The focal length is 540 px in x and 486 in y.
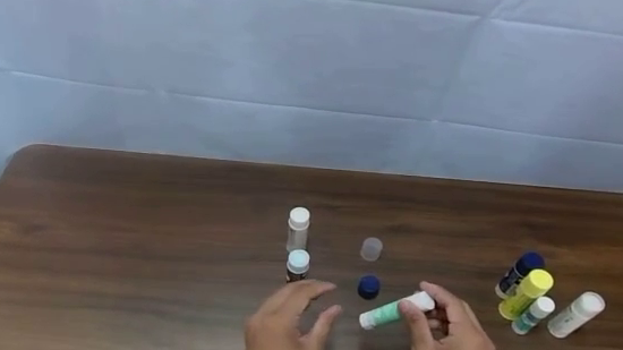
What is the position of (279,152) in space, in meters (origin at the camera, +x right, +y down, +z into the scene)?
(-0.045, -0.036, 0.765)

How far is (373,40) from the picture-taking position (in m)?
0.57

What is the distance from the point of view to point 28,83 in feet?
2.31

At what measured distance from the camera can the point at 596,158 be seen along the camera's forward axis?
758mm

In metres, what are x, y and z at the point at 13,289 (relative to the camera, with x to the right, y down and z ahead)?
(-0.370, 0.156, 0.698)

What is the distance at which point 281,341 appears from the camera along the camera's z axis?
487 millimetres

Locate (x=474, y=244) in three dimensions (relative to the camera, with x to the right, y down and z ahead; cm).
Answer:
(22.8, 10.6, 75.6)

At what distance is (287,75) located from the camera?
0.63 metres

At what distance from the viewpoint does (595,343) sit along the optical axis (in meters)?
0.68

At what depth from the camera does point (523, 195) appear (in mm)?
824

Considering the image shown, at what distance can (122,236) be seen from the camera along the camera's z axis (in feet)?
2.48

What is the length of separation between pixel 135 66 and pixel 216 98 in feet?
0.34

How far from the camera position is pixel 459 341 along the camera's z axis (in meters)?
0.48

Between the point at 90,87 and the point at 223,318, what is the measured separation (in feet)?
1.21

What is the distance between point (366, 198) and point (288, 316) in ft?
1.09
